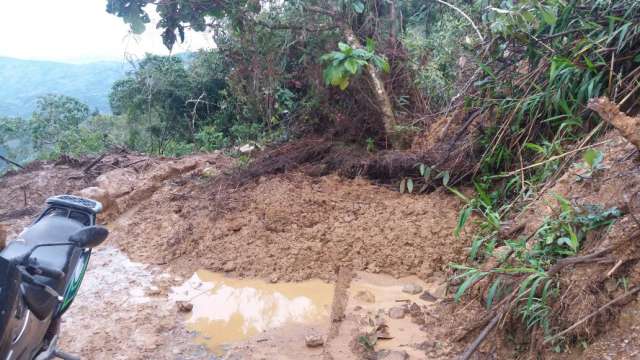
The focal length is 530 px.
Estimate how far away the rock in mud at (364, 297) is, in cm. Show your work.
Edge pixels: (355, 294), (375, 299)
Actual size ≈ 14.3 cm
Apparent size = √((375 − 355)² + (299 − 294)²) = 21 px
Depth = focal length × actual size ÷ apparent size = 530 × 14.3 ÷ 21 = 360.9 cm
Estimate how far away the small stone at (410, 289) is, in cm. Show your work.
Edge pixels: (402, 287), (422, 290)
Actual size ≈ 13.9 cm
Apparent size = √((422 − 402)² + (290 − 287)²) = 20 px
Depth = focal length × actual size ÷ apparent size = 530 × 13.9 ÷ 20 = 368.4 cm
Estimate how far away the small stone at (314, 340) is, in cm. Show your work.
Edge pixels: (304, 341), (324, 341)
Actual size ≈ 11.7 cm
Apparent size = 324 − 304 = 20 px
Depth = focal length × actual size ÷ apparent size = 530 × 11.7 ÷ 20 = 310.1 cm
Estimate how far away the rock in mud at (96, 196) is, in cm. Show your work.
Edge pixels: (82, 188), (110, 207)
Actual size ≈ 36.2 cm
Apparent size = √((110 − 82)² + (207 − 188)²) = 34 px
Depth = focal length × actual size ÷ apparent size = 530 × 36.2 ÷ 34 = 564.3 cm
